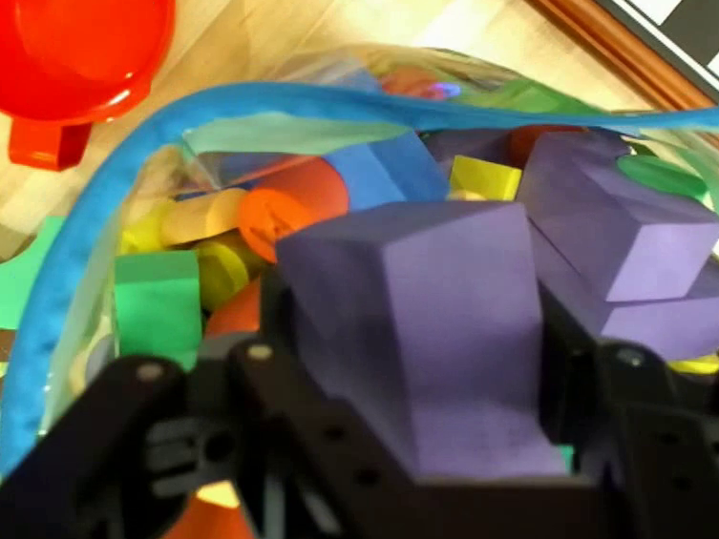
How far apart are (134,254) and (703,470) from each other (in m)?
0.252

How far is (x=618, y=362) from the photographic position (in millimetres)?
130

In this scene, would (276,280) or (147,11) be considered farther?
(147,11)

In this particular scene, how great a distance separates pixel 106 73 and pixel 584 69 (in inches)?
11.88

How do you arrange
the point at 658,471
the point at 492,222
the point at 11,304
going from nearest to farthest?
1. the point at 658,471
2. the point at 492,222
3. the point at 11,304

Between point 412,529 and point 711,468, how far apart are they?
0.043 metres

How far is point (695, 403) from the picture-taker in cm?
12.9

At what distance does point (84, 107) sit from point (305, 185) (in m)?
0.178

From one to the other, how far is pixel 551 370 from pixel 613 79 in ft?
1.188

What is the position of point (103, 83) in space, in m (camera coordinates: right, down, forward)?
(-0.161, -0.118, 0.423)

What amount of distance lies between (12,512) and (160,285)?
211mm

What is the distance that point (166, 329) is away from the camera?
29.0 centimetres

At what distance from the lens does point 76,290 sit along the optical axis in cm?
18.5

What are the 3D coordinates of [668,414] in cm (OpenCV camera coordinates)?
(4.4, 2.1, 10.7)

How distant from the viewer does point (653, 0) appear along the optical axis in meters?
0.432

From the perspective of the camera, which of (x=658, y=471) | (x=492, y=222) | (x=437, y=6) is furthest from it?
(x=437, y=6)

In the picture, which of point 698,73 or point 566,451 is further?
point 698,73

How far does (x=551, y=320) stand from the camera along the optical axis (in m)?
0.147

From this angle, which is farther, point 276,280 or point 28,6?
point 28,6

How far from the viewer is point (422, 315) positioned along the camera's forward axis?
0.132m

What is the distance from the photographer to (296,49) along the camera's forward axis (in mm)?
441

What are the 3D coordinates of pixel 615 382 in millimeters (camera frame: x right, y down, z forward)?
(42, 19, 123)

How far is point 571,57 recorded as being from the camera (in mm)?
453
